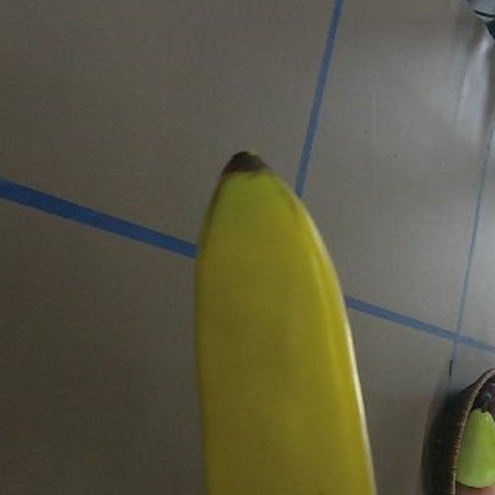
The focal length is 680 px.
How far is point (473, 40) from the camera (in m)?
0.860
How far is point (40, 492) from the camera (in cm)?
40.7
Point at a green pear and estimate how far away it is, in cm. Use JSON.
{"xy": [481, 461], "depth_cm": 81.6}
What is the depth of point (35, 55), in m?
0.383
